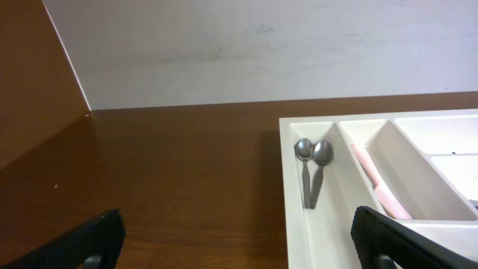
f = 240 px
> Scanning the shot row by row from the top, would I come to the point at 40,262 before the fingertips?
No
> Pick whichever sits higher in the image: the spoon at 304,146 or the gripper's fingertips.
The spoon at 304,146
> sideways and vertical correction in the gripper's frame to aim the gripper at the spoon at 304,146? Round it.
Right by 11 cm, down by 12 cm
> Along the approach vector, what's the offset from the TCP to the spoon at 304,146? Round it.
28 cm
